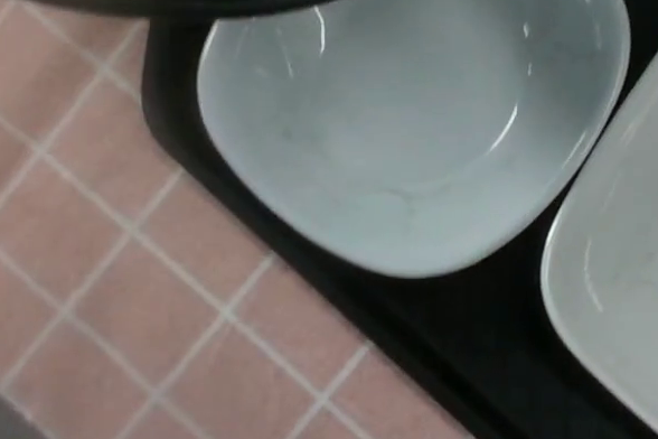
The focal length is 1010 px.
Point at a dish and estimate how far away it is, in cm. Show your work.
Pixel: (406, 104)
Endpoints: (247, 186), (626, 19)
Size in pixels = √((626 - 247)² + (186 - 19)²) = 414 px
Real size ≈ 13.4 cm
Distance from the camera = focal length · real size / size in pixels = 1010 · 13.4 / 414 = 32.7 cm
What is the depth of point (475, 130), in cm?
34.7
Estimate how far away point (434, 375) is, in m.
0.34
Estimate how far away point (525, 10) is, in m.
0.34
